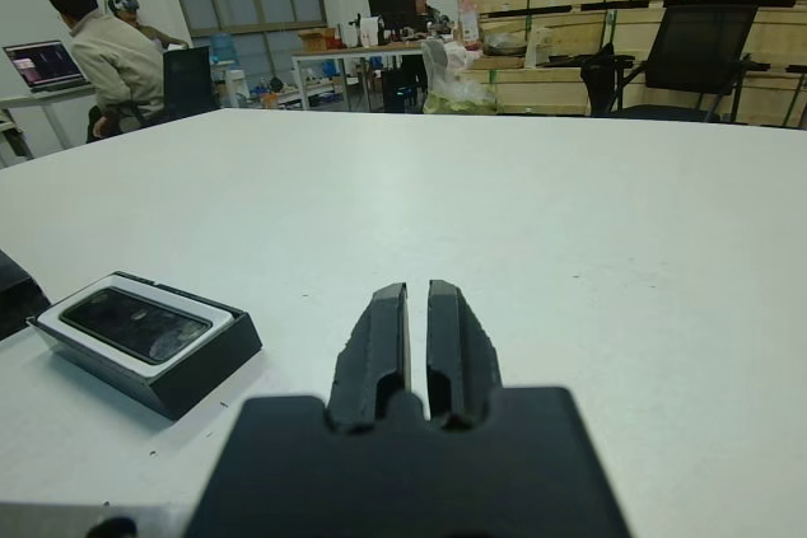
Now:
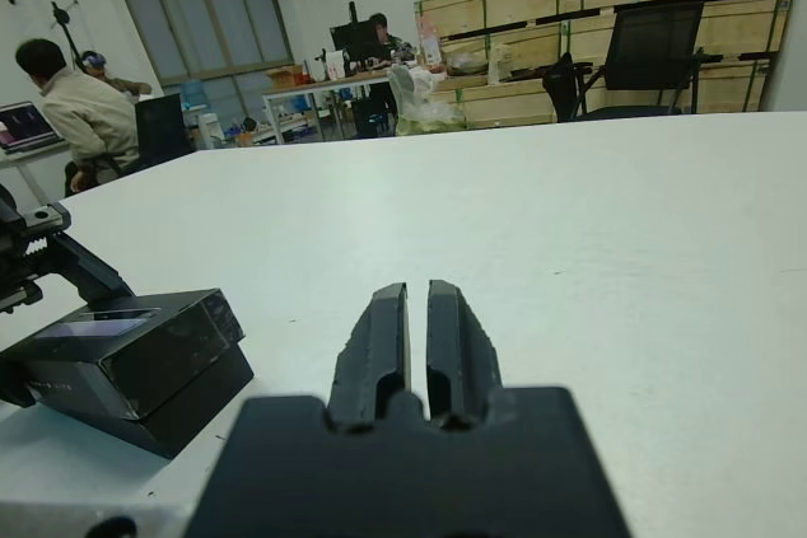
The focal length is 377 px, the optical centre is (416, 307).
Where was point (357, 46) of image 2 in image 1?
[393, 14]
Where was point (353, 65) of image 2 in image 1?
[387, 33]
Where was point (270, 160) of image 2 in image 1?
[294, 126]
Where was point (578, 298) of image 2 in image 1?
[594, 304]
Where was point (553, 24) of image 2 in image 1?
[598, 12]
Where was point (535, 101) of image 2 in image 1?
[570, 90]
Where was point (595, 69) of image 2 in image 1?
[636, 63]
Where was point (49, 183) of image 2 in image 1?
[72, 126]
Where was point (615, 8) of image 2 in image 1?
[665, 2]
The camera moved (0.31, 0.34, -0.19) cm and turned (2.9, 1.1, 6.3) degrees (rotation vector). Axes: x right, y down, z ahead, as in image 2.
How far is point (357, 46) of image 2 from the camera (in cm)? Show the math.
In image 1: (393, 14)
Lens distortion: small
Corrected for the turn = (393, 14) rotated by (-2.9, -1.1, -6.3) degrees = (357, 47)
Disparity in y = 47 - 46 = 1 px, too small to triangulate
Estimated depth ≈ 340.7 cm
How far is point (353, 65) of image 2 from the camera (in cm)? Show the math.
In image 1: (387, 33)
Lens distortion: small
Corrected for the turn = (387, 33) rotated by (-2.9, -1.1, -6.3) degrees = (353, 66)
Disparity in y = 66 - 65 = 1 px, too small to triangulate
Estimated depth ≈ 346.4 cm
